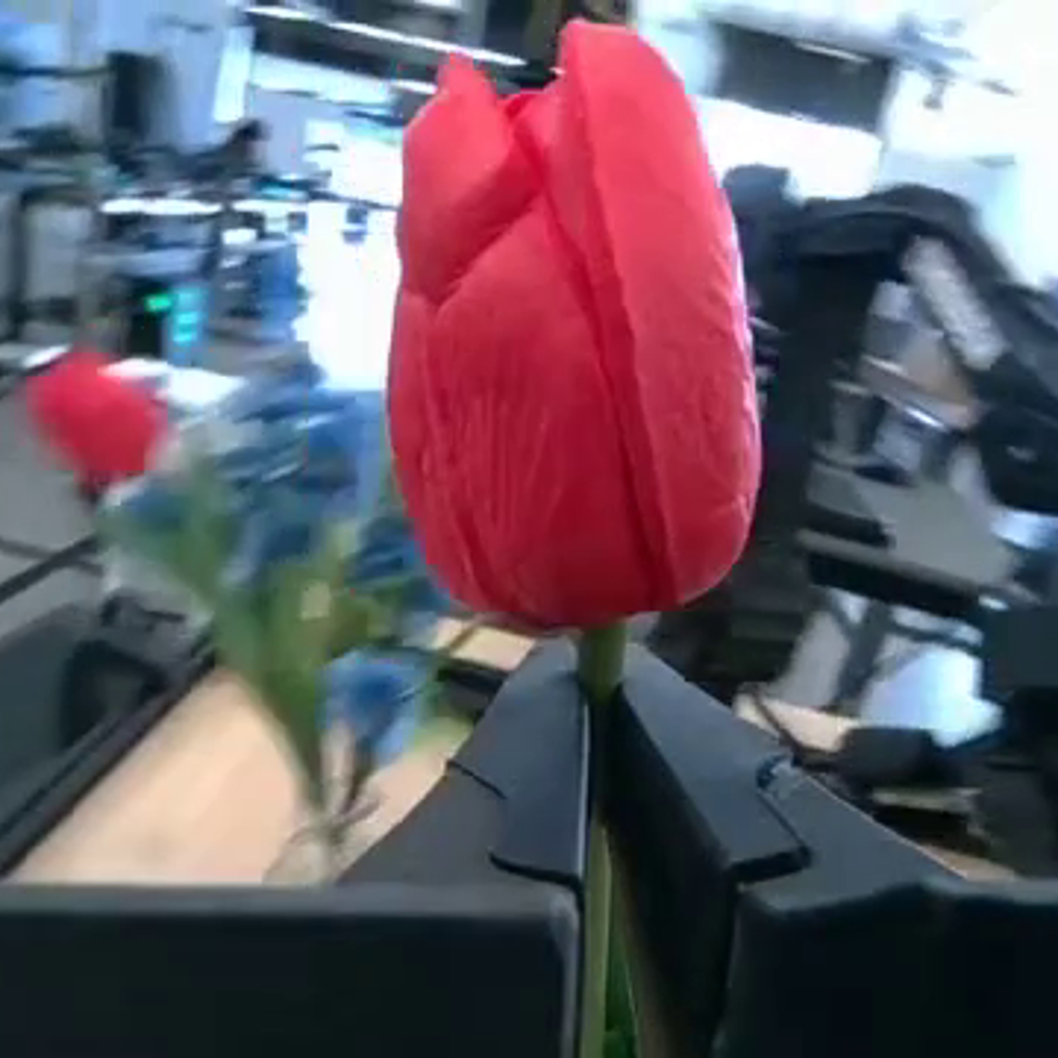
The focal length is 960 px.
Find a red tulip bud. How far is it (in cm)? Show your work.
Position in the image: (571, 398)
Endpoints: (396, 339), (745, 312)
Apparent span = √((745 - 396)² + (339 - 312)²) = 350 px
Physical span ≈ 3.2 cm
Distance = focal length × physical span / apparent span = 960 × 3.2 / 350 = 8.8 cm
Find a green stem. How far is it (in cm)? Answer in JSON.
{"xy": [603, 642], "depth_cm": 9.2}
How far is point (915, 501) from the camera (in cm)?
159.5
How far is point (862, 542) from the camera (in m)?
1.256
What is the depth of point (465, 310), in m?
0.084
